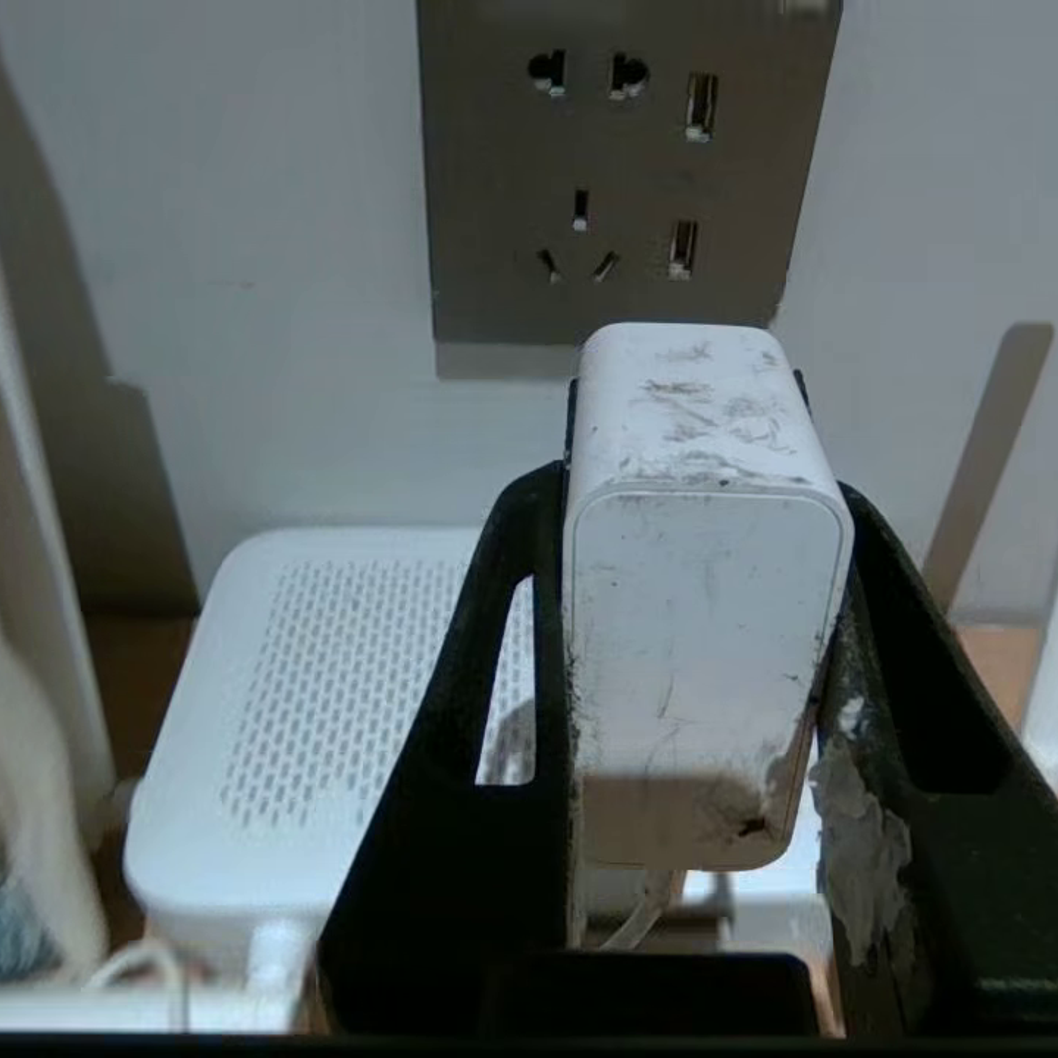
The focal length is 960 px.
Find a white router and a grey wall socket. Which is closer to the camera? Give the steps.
White router: at (318, 691), depth ≈ 24.3 cm
Grey wall socket: at (626, 177), depth ≈ 21.1 cm
Comparison: 21.1 < 24.3
Answer: grey wall socket
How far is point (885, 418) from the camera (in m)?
0.262
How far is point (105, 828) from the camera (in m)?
0.239
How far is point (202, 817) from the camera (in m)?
0.220
